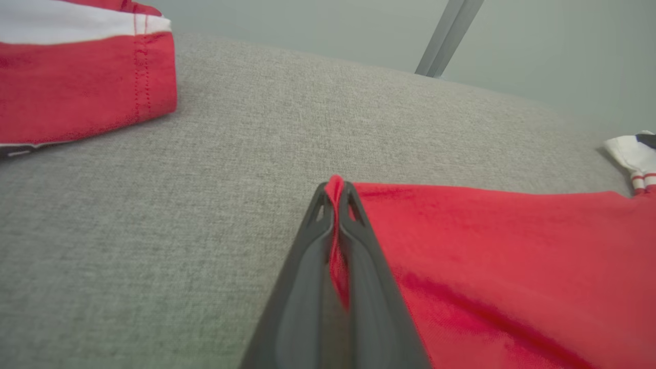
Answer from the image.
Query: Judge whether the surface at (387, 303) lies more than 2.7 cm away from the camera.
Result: Yes.
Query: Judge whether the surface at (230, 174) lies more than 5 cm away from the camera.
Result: Yes.
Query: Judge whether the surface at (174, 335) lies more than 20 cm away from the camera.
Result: No.
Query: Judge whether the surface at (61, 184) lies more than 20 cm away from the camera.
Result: No.
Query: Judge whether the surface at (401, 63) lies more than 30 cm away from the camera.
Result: Yes.
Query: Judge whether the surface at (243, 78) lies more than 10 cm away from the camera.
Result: Yes.
